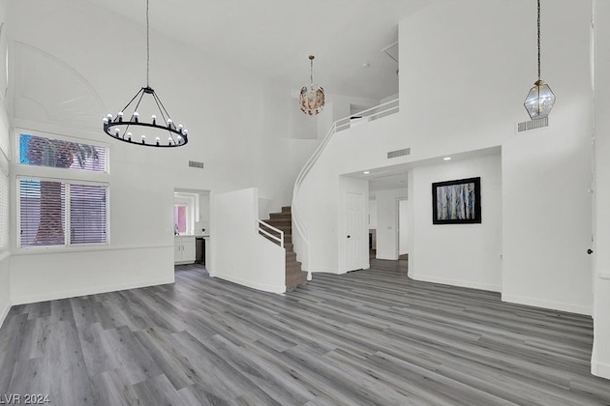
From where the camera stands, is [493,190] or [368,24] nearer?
[493,190]

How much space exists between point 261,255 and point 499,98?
18.7 ft

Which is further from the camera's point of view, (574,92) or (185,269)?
(185,269)

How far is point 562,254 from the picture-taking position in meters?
4.62

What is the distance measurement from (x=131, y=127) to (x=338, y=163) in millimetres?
5318

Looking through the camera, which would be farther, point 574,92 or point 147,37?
point 147,37

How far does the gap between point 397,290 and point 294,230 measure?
10.4 feet

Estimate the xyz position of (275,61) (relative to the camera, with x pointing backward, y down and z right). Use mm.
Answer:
(-8781, -4428, -921)

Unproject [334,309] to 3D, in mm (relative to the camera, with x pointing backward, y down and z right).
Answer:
(-4784, 1827, 505)

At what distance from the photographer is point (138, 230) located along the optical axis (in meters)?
6.75

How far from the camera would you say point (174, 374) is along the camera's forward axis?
2.77 metres

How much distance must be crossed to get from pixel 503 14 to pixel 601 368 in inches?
228

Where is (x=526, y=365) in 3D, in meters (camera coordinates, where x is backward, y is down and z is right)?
(-2.88, 1.68, 2.27)

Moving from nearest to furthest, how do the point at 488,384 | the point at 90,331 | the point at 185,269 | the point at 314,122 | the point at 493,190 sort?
the point at 488,384 < the point at 90,331 < the point at 493,190 < the point at 185,269 < the point at 314,122

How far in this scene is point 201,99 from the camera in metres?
8.03

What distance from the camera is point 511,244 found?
16.7ft

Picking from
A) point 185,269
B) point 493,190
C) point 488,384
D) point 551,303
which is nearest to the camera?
point 488,384

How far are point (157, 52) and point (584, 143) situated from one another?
9183 mm

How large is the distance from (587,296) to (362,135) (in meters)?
5.35

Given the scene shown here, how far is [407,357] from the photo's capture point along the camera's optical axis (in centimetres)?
308

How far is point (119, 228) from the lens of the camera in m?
6.47

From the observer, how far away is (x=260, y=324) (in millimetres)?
4151

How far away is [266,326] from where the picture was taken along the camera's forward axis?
4.07 m
